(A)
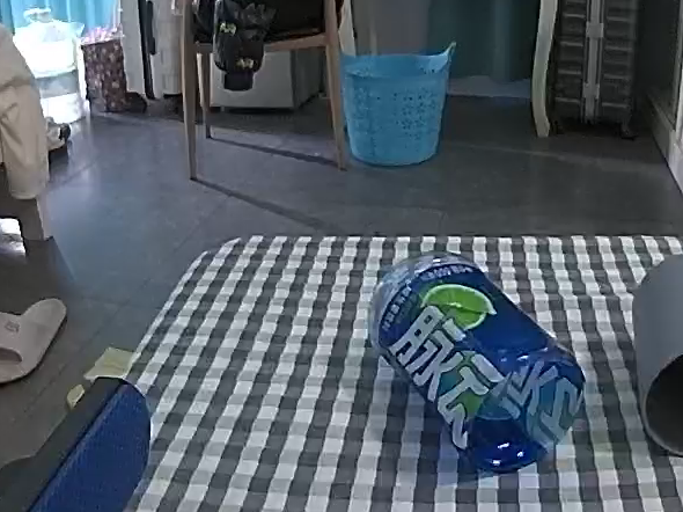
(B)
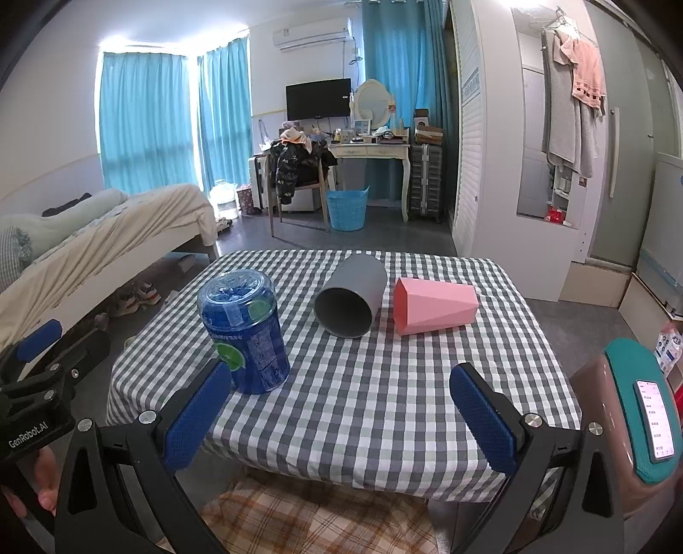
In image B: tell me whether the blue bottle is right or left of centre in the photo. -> left
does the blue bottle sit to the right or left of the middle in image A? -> right
